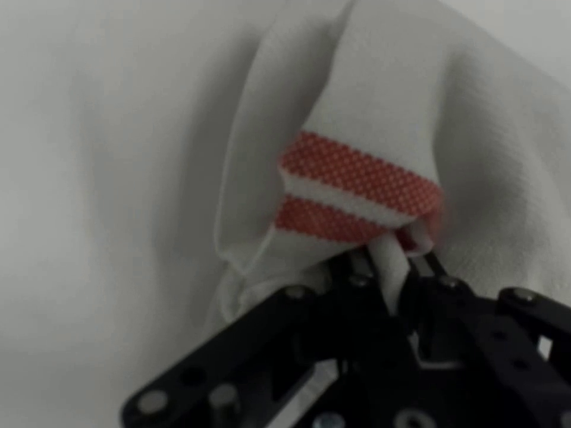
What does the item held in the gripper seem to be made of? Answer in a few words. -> Woven fabric
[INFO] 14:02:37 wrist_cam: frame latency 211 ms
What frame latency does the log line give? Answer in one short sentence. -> The log line gives a frame latency of 211 ms.
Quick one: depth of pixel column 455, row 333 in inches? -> 4.0
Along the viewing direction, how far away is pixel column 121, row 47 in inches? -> 6.2
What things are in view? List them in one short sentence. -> A black gripper and a whitish cloth with red stripes are in view, against a pale surface.
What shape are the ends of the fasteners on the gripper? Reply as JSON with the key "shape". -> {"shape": "round"}
